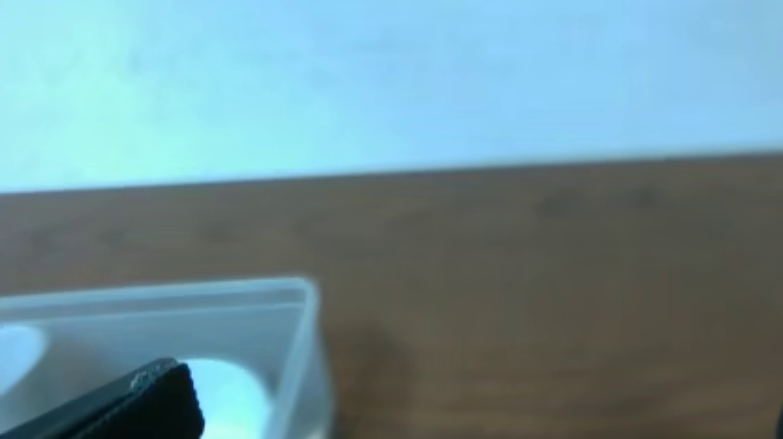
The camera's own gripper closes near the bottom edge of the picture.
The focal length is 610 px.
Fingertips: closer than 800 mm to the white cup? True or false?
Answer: true
